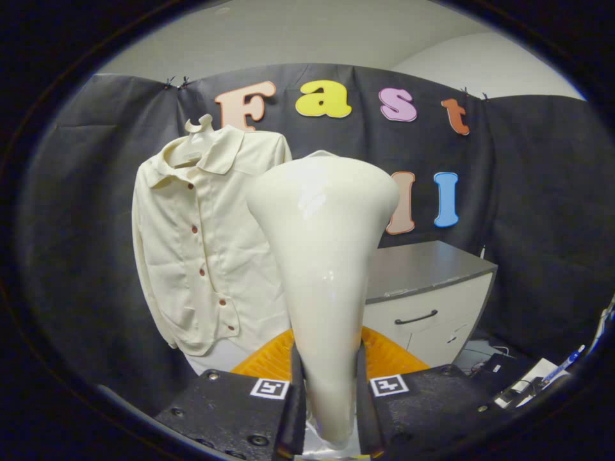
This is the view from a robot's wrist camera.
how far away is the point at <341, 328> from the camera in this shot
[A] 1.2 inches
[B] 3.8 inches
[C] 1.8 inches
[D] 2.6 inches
[B] 3.8 inches
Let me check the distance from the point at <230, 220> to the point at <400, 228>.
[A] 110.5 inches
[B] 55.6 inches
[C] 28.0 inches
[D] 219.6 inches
[C] 28.0 inches
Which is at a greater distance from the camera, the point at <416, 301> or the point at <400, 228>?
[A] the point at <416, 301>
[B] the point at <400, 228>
[B] the point at <400, 228>
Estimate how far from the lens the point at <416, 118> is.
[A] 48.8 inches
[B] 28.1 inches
[B] 28.1 inches
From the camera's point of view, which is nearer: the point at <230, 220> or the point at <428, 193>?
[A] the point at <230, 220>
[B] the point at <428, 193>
[A] the point at <230, 220>
